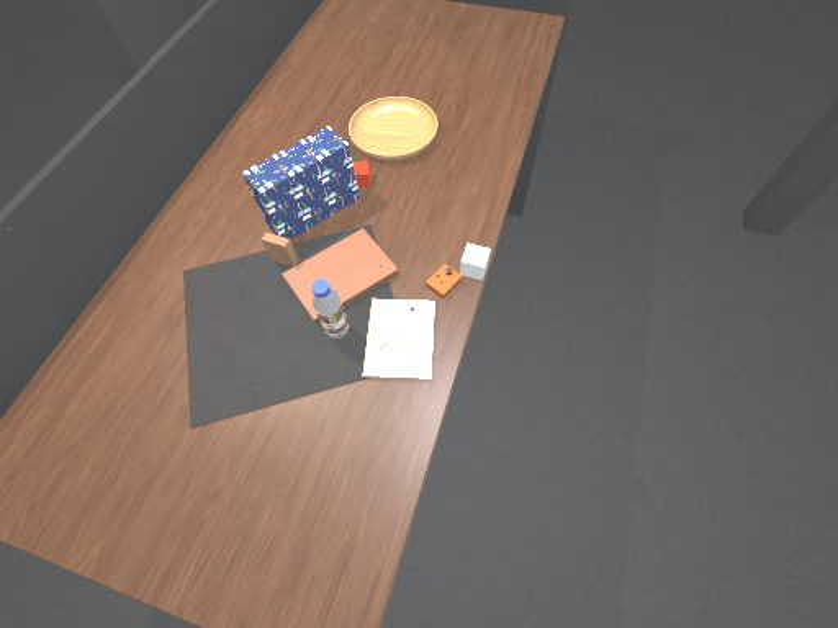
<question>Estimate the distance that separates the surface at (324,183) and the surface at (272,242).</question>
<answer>0.170 metres.</answer>
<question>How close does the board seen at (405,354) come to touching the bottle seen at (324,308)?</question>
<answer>0.039 metres.</answer>
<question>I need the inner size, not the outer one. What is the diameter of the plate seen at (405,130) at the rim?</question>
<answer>0.213 metres.</answer>
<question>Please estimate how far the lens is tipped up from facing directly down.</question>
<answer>29°.</answer>
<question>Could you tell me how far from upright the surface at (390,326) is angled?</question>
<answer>90°.</answer>
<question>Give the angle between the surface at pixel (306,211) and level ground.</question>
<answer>90°.</answer>
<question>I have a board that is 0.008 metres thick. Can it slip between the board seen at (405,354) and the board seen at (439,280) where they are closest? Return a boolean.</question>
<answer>True</answer>
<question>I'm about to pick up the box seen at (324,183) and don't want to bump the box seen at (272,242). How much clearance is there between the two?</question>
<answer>0.029 metres.</answer>
